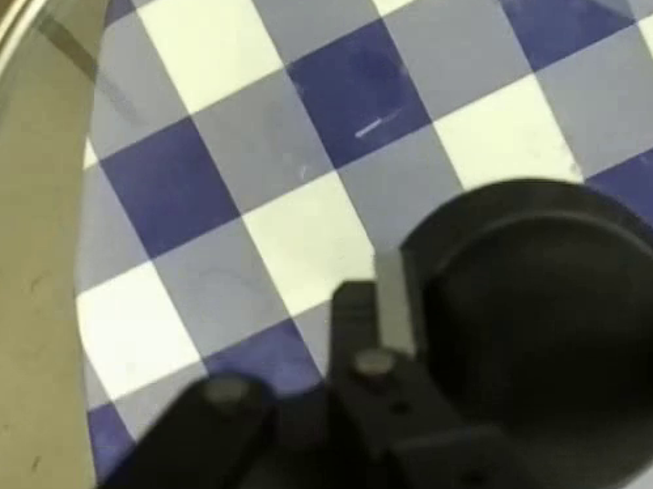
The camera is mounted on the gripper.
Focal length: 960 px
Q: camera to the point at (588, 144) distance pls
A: 34.8 cm or so.
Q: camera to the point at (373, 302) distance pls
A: 15.0 cm or so.
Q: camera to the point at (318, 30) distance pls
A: 35.3 cm or so.
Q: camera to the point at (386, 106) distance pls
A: 35.5 cm or so.
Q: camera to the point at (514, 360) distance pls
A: 15.4 cm or so.
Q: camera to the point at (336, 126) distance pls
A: 35.9 cm or so.
